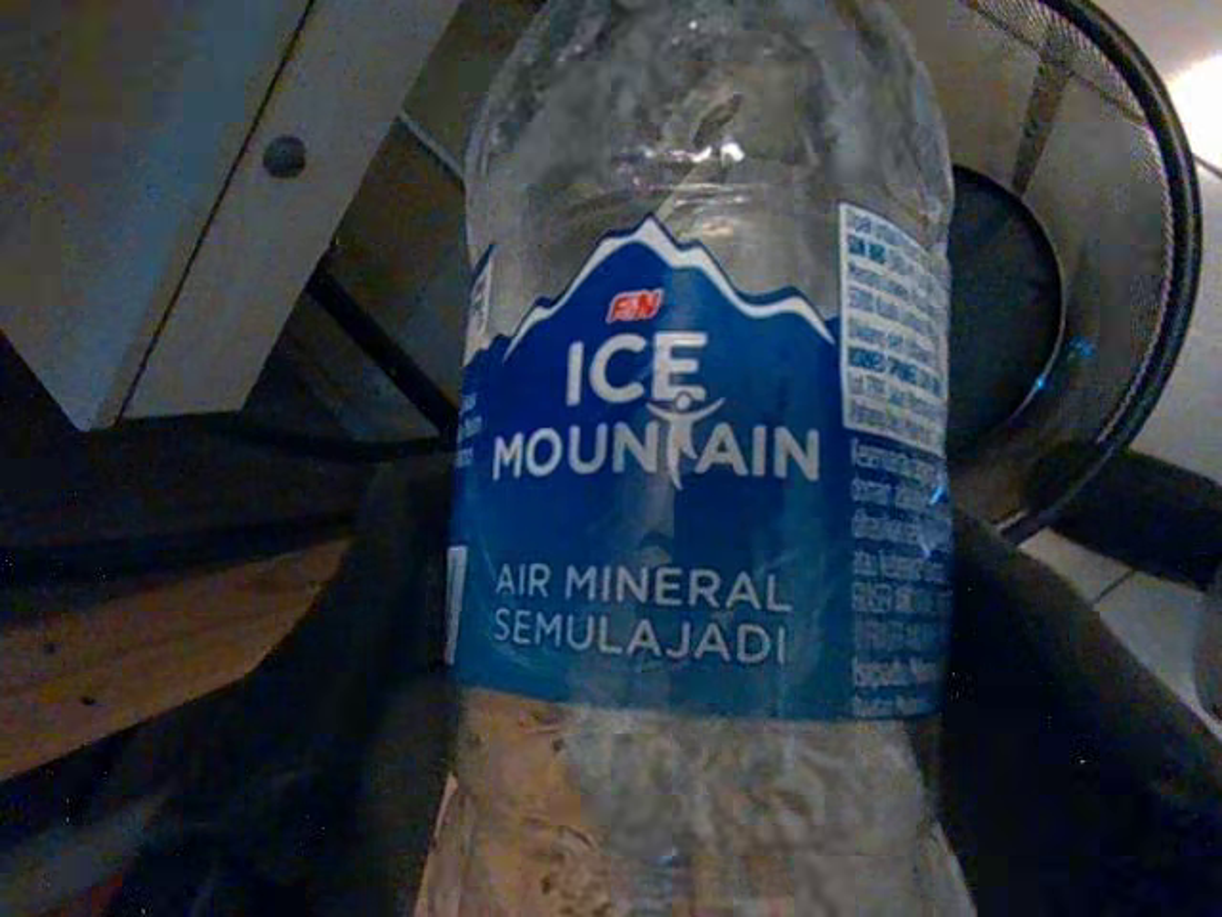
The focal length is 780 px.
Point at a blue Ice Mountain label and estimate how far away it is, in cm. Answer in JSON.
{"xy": [680, 543], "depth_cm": 6.3}
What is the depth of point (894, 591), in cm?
7.0
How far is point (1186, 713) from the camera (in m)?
0.060
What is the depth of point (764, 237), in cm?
7.0
